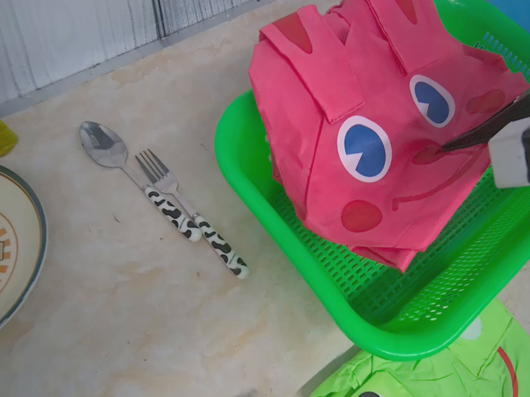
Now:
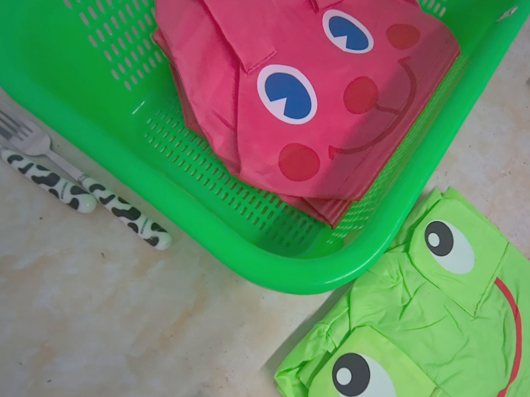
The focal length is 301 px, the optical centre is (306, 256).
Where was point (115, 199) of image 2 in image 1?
[215, 235]
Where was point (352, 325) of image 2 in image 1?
[373, 369]
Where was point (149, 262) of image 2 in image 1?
[229, 286]
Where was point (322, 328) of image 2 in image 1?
[349, 367]
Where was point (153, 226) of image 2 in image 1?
[238, 260]
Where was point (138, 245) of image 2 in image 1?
[224, 272]
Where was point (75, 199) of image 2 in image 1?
[189, 230]
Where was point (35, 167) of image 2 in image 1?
[166, 202]
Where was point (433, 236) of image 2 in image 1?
hidden
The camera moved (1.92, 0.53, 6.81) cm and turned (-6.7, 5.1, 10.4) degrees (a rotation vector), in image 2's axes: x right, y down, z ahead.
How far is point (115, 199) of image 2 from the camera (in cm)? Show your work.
Same point in image 1: (215, 235)
Lens distortion: small
With the camera's turn undone = (215, 235) rotated by (6.7, -5.1, -10.4) degrees = (178, 218)
Shift in x = 178 − 115 = 63 px
Pixels from centre = 178 − 306 = -128 px
Depth = (focal length × move right − pixels from centre × move ahead) / shift = (301 × 1.92 − (-128) × 6.81) / 63 = (577.92 − (-871.68)) / 63 = 1449.6 / 63 = 23.0 cm
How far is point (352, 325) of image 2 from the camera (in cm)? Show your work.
Same point in image 1: (373, 369)
Lens distortion: small, but non-square pixels can throw off triangulation
Depth ≈ 22.8 cm
